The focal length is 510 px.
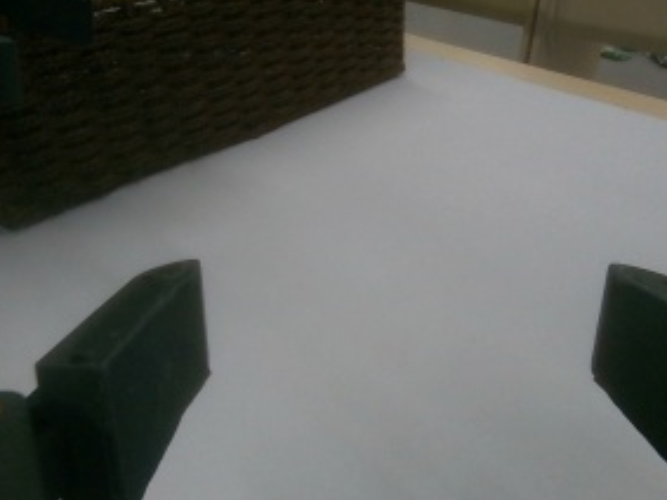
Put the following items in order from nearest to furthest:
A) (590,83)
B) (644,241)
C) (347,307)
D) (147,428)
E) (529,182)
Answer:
(147,428), (347,307), (644,241), (529,182), (590,83)

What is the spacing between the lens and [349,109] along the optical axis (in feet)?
1.479

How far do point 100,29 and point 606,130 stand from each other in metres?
0.367

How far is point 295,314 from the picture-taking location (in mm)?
262

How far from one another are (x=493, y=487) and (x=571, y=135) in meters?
0.300

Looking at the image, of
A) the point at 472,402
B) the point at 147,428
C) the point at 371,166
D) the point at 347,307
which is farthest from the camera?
the point at 371,166

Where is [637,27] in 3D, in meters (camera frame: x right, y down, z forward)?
(0.863, -0.632, 1.414)

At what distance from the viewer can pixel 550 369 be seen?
0.224 meters

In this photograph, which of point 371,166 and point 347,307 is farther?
point 371,166

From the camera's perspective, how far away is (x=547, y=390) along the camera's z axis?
8.51 inches

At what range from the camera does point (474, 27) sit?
227.2cm

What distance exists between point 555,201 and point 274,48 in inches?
9.35

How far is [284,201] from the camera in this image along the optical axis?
0.344 meters

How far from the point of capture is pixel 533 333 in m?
0.241

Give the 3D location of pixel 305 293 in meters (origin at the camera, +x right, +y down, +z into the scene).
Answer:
(-0.015, 0.023, 0.273)

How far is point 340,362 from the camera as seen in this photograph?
236 mm

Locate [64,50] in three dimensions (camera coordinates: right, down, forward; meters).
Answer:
(-0.159, -0.118, 0.310)

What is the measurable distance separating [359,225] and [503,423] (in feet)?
0.496

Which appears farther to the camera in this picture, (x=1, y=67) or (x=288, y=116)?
(x=288, y=116)

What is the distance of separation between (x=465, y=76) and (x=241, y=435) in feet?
1.363

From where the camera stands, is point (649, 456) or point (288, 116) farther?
point (288, 116)

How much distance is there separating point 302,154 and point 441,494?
0.886 feet

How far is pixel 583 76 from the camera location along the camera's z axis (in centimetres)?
194.7
